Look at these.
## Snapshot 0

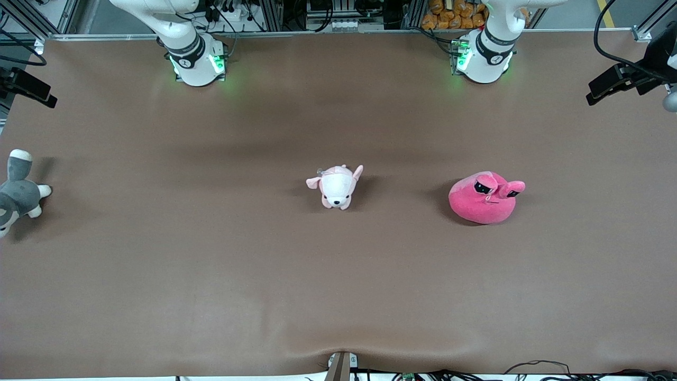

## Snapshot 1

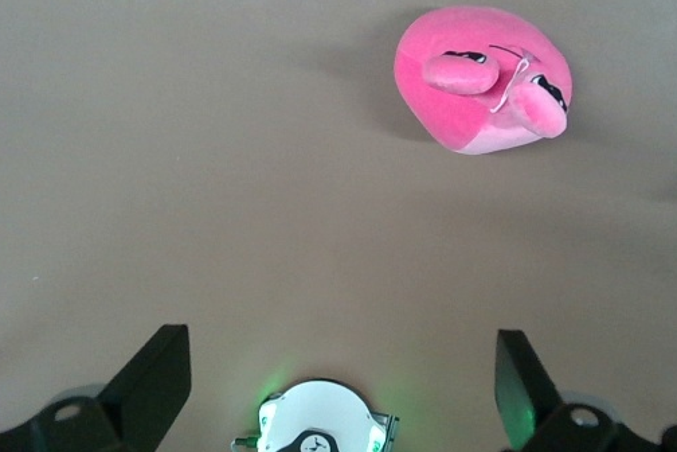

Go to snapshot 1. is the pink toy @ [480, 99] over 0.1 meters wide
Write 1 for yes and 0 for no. 1
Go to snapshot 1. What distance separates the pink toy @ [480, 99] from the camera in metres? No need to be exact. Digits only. 0.46
